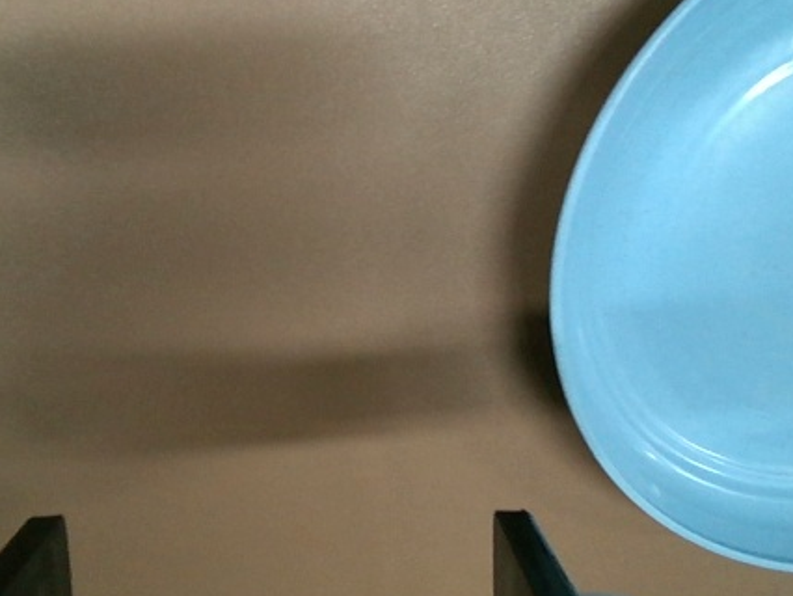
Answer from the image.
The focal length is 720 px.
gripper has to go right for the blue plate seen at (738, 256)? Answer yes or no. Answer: Yes
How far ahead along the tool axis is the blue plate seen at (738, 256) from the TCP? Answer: 51 millimetres
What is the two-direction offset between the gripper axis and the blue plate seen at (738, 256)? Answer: Right: 131 millimetres and up: 55 millimetres
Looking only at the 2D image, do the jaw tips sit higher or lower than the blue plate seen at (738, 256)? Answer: Lower
